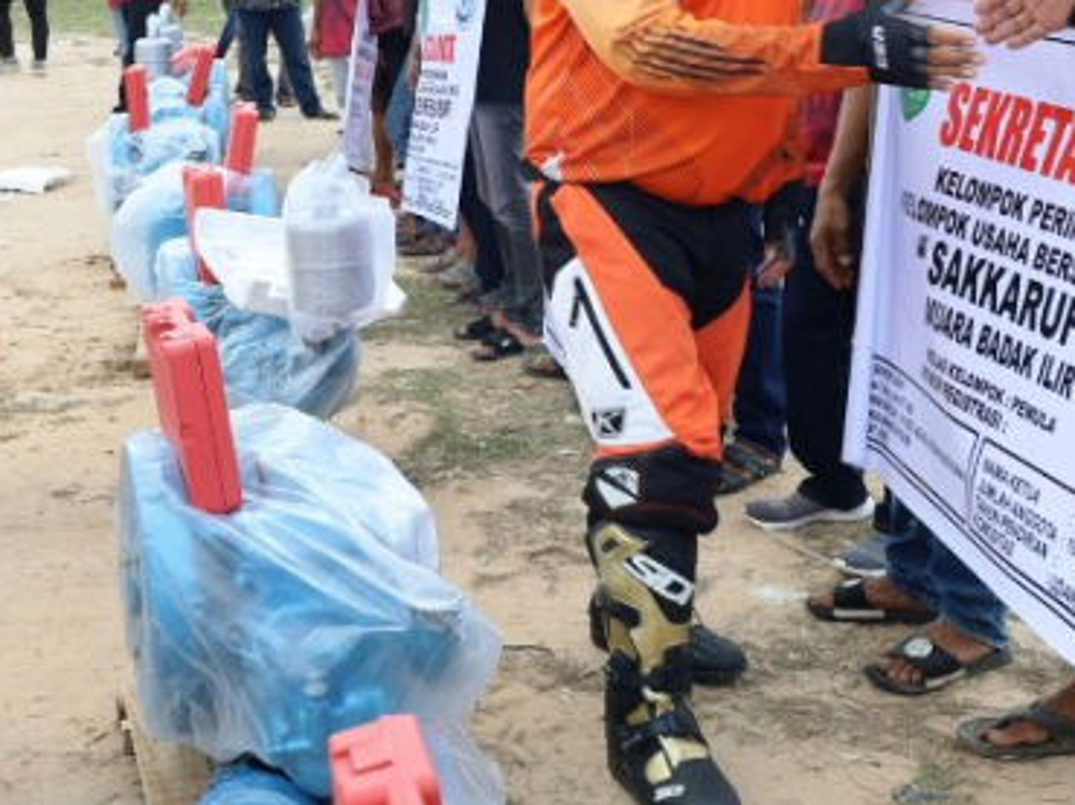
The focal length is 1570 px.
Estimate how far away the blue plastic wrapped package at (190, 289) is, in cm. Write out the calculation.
Endpoints: (162, 244), (224, 336)
Actual span ≈ 36.0 cm
Apparent span = √((224 - 162)² + (336 - 244)²) = 111 px
Distance from the camera = focal length · actual span / apparent span = 1570 · 36.0 / 111 = 509.2 cm
